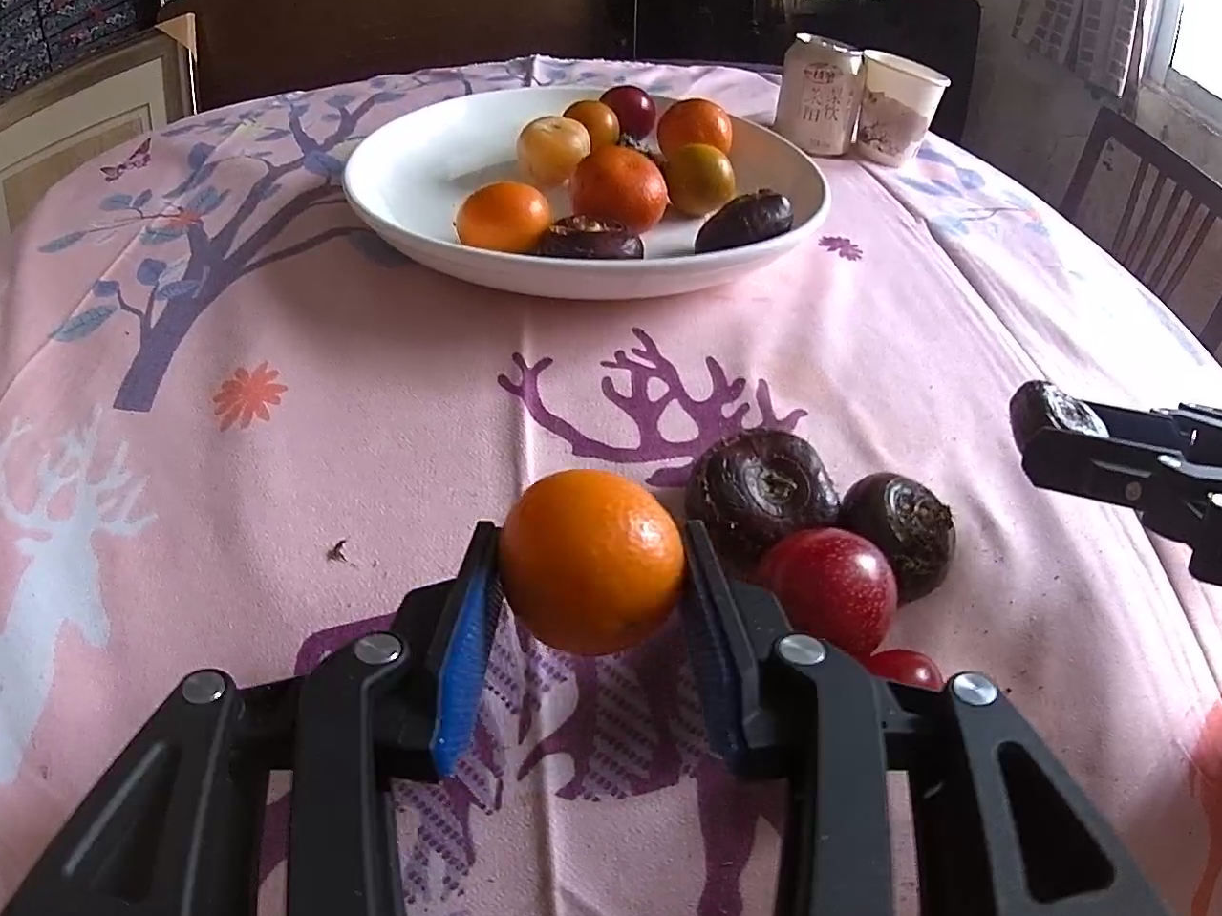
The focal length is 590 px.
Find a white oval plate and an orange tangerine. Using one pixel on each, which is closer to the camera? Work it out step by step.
White oval plate: pixel (415, 168), depth: about 31.4 cm
Orange tangerine: pixel (591, 560), depth: about 9.7 cm
Comparison: 9.7 < 31.4
Closer: orange tangerine
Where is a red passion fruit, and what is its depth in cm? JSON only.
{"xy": [830, 588], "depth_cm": 12.2}
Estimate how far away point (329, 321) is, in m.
0.230
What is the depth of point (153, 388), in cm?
19.9
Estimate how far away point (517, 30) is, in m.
0.981
